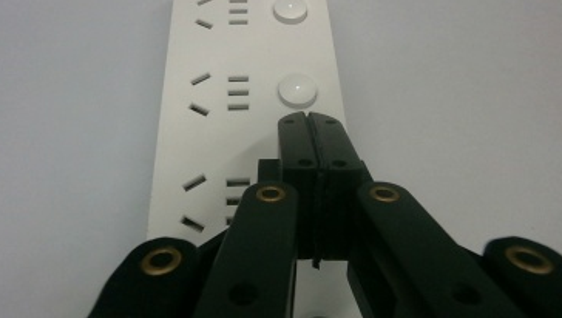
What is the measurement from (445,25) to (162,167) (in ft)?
0.556

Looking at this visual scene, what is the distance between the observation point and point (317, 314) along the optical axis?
85 mm

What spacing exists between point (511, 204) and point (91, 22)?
0.229 m

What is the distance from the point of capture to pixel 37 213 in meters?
0.136

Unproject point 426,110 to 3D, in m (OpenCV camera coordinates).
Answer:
(0.070, -0.023, 0.160)

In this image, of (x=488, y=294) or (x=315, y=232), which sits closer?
(x=488, y=294)

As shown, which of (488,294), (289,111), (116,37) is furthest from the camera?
(116,37)

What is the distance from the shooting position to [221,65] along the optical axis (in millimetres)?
131

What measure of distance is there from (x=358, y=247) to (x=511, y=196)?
4.05 inches

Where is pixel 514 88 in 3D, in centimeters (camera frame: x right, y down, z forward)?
(11.8, -3.5, 16.7)

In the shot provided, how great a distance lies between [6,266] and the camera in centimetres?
12.7

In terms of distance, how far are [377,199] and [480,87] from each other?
0.130 meters

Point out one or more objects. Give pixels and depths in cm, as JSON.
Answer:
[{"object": "sockets", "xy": [221, 90], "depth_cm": 12.5}]

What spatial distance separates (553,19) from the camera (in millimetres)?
188

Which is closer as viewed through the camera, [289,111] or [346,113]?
[289,111]

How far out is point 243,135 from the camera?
11.7 centimetres

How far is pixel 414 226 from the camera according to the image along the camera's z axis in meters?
0.065

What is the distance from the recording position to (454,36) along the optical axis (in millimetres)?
182
